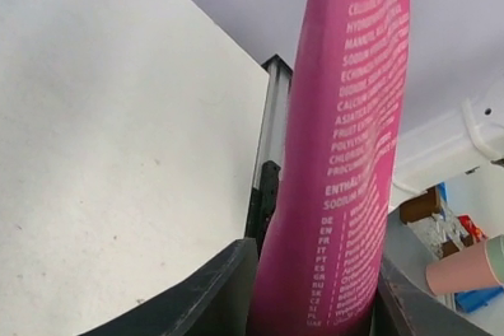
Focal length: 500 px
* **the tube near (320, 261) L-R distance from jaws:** 5mm to the right
